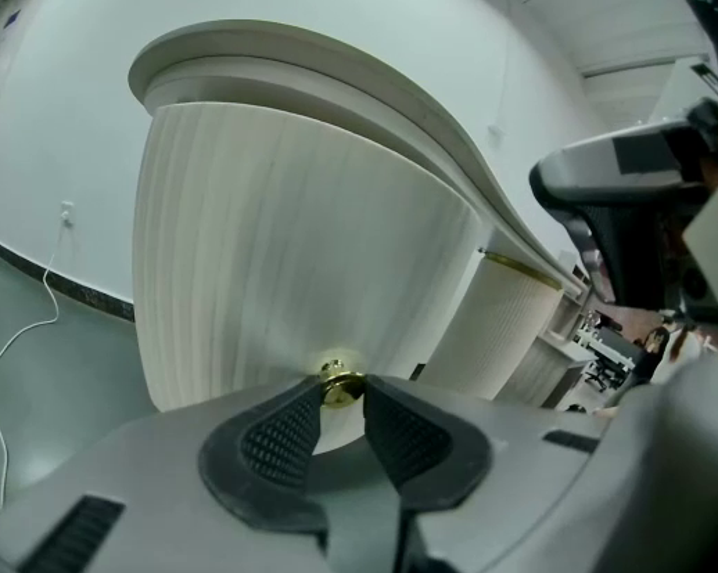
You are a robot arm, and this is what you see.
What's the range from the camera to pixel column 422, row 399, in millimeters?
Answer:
about 85 millimeters
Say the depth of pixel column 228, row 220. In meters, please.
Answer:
about 0.087 meters
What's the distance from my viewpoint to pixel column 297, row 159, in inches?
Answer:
about 3.4 inches
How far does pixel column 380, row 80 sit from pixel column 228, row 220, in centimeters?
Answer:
about 11.3 centimeters
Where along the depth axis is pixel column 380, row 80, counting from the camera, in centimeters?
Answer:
about 8.6 centimeters
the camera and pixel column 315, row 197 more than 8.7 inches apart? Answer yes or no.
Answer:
no
